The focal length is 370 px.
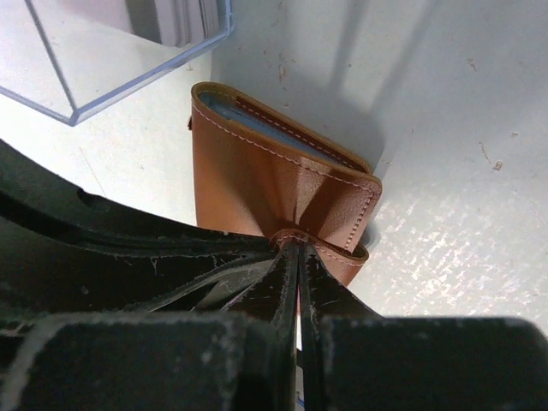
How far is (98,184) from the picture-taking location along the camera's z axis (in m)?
0.26

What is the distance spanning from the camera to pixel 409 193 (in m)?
0.13

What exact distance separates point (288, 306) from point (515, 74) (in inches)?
3.13

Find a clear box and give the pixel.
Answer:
(106, 68)

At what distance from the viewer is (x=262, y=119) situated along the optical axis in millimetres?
139

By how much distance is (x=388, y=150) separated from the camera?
0.396 feet

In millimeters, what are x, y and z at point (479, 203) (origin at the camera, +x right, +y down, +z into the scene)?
(66, -1, 114)

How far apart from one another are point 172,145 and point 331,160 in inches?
3.57

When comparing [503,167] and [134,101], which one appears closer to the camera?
[503,167]

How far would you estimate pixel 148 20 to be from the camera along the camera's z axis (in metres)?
0.12

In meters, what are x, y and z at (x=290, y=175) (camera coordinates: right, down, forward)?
(0.006, -0.011, 0.132)

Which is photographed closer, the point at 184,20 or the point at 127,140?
the point at 184,20

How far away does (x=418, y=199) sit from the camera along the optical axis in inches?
4.97

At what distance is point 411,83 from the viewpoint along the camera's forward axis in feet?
0.34

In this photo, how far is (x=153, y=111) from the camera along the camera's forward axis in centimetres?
17.8

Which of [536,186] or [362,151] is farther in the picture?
[362,151]

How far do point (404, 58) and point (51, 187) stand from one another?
0.10 m

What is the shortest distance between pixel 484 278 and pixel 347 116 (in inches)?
3.10
